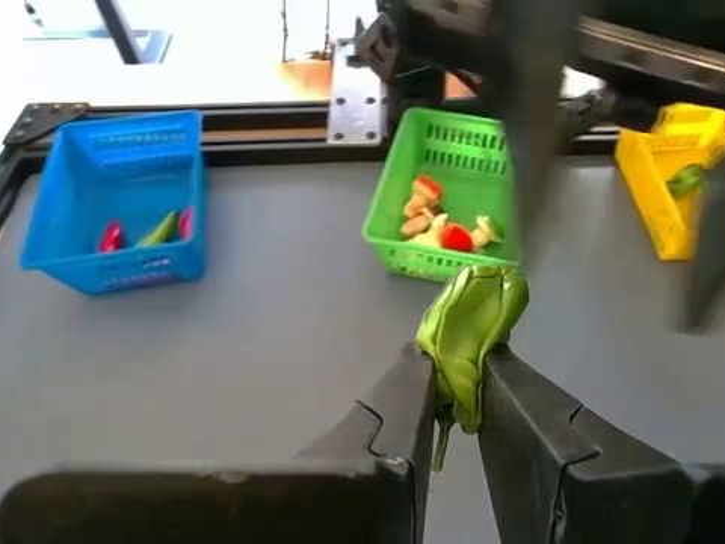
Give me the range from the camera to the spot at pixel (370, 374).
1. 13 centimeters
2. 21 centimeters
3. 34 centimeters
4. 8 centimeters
3
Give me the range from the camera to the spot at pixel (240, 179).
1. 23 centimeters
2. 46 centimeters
2
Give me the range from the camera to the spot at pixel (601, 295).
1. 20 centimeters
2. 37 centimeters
2
